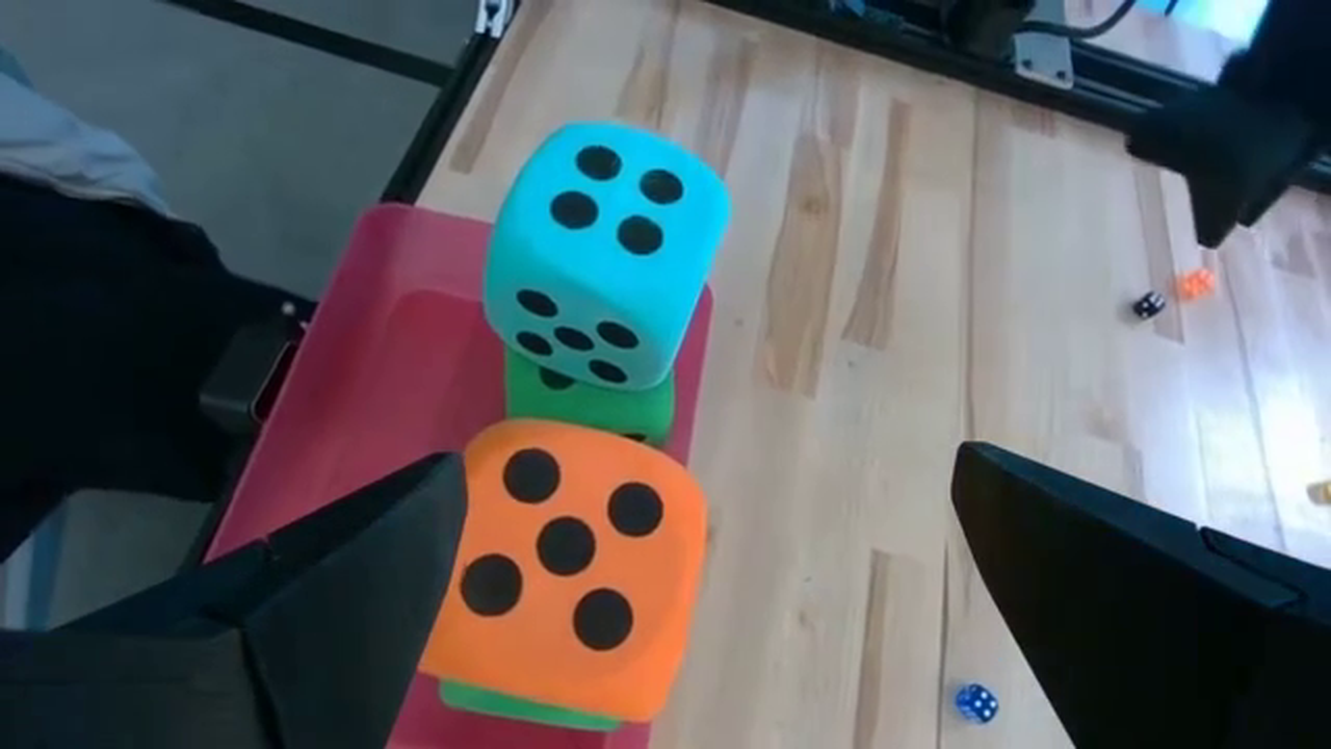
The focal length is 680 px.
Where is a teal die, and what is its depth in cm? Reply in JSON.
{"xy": [612, 219], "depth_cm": 24.7}
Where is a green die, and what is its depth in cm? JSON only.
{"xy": [547, 396], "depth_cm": 30.1}
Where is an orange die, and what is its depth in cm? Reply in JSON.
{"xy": [562, 625], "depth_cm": 18.7}
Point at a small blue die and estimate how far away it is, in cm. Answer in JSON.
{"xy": [978, 704], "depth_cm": 34.5}
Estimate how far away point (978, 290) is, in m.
0.470
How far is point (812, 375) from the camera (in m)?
0.420
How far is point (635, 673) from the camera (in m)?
0.188
